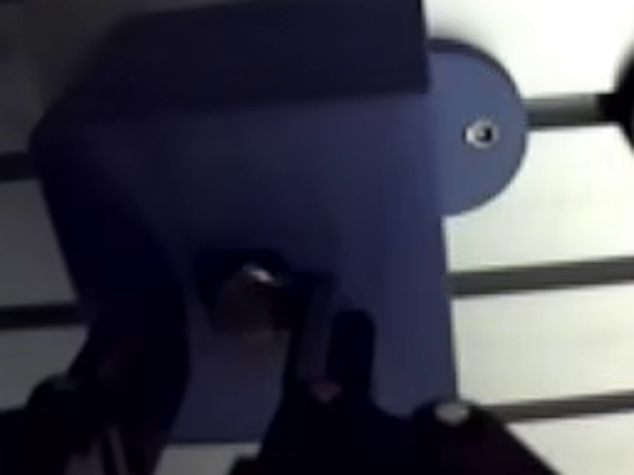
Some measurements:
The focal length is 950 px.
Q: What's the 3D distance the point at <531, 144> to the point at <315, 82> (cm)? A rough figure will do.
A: 9
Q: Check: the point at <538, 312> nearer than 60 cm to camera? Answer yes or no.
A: yes
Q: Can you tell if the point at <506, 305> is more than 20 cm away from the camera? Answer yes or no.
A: yes
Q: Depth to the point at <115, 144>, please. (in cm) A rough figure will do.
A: 17
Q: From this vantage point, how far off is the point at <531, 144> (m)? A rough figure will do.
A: 0.24
